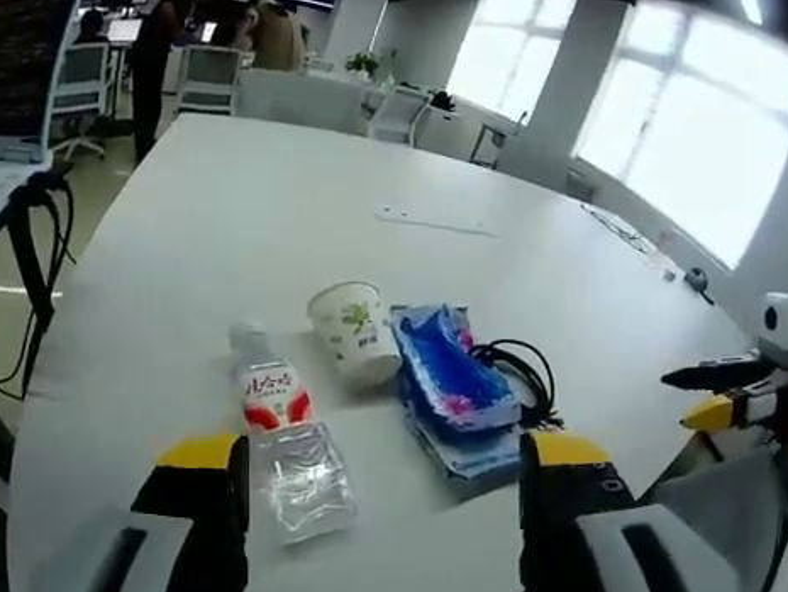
how long the white paper cup in real life
(in inches) Round it. Tell me briefly.
=> Best guess, 4 in.
